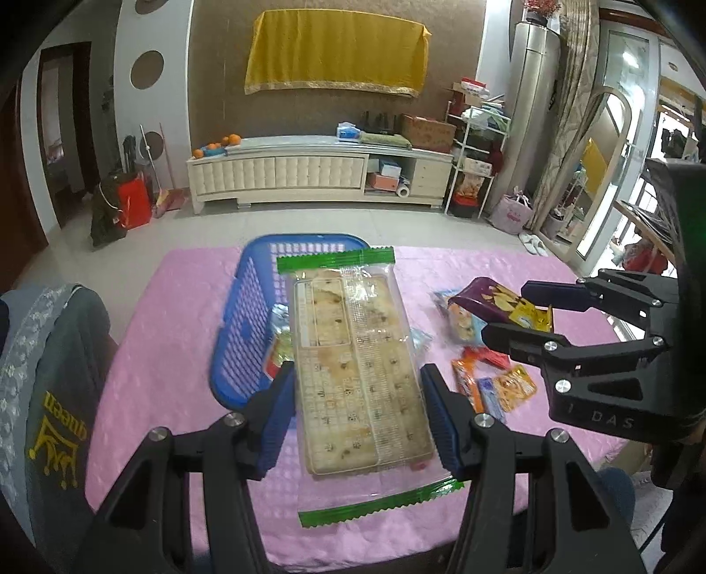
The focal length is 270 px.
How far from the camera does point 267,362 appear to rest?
325mm

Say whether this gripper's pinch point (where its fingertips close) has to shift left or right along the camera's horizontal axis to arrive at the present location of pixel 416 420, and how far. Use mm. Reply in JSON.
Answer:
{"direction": "right", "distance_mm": 25}

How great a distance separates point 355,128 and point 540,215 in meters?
1.544

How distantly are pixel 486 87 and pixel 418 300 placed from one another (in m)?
1.960

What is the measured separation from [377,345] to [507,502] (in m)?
0.090

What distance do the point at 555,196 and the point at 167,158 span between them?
295.7 cm

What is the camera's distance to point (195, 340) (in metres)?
0.366

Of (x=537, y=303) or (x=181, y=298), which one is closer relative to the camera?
(x=537, y=303)

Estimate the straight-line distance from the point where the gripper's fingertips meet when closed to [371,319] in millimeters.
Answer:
25

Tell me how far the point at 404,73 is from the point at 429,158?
63.0 cm

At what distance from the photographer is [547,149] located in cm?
142.9

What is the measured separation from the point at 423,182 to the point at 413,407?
1784mm

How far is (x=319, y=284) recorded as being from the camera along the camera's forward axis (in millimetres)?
143

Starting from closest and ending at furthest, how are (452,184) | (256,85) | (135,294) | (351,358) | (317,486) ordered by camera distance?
1. (317,486)
2. (351,358)
3. (135,294)
4. (256,85)
5. (452,184)

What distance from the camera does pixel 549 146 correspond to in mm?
1410

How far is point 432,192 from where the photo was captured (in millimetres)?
1713

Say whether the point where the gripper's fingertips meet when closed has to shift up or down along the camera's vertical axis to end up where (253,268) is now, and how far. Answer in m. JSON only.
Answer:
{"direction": "up", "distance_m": 0.074}

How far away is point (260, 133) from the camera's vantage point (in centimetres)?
152.5

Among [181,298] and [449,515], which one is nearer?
[449,515]

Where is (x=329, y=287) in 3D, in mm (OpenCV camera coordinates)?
(-14, -5, 142)

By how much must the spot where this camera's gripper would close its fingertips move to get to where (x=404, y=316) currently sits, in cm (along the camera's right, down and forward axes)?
(2.5, -2.5, 0.6)

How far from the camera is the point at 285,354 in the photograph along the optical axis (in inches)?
13.21

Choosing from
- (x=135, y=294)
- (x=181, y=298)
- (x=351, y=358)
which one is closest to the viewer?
(x=351, y=358)

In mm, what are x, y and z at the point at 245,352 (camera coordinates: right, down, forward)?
(-130, 64, 291)

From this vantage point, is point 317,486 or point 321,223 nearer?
point 317,486

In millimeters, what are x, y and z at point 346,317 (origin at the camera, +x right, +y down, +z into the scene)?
(-5, 10, 132)

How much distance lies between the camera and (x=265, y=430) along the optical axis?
0.241 ft
